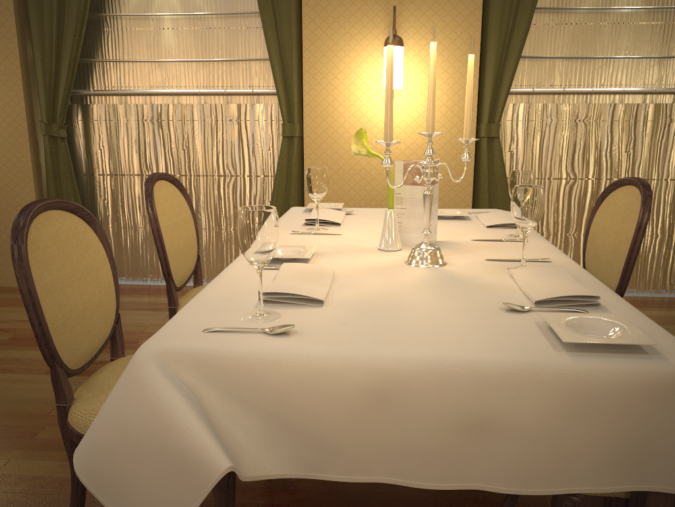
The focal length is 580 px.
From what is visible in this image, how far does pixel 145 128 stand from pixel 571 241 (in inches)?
117

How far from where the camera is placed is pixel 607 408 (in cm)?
100

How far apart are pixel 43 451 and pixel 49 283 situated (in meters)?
0.98

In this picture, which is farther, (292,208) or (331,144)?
(331,144)

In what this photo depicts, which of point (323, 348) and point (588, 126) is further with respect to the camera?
point (588, 126)

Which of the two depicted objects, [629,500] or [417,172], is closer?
[629,500]

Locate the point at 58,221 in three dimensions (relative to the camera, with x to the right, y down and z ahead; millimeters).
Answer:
(-735, -84, 1538)

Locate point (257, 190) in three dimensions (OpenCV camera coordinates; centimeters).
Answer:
(-55, -43, 402)

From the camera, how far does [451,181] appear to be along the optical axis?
3.72 meters

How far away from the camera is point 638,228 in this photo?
1.93m

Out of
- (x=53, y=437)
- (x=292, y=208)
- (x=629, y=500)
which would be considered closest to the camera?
(x=629, y=500)

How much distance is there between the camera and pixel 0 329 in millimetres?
3299

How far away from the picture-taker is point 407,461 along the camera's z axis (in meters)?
1.04

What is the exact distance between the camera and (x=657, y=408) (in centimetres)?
100

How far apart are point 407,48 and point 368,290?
2569mm

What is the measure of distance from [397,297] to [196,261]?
4.46 feet

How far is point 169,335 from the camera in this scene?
1.10m

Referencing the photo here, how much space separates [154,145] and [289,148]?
967 millimetres

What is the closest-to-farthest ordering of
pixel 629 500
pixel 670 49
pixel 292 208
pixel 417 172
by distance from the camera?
pixel 629 500, pixel 417 172, pixel 292 208, pixel 670 49

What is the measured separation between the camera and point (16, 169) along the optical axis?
3.94 meters

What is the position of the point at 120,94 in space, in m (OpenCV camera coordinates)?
(-1.46, -1.07, 3.94)

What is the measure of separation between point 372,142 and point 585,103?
1.38 meters

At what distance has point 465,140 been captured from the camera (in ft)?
5.49
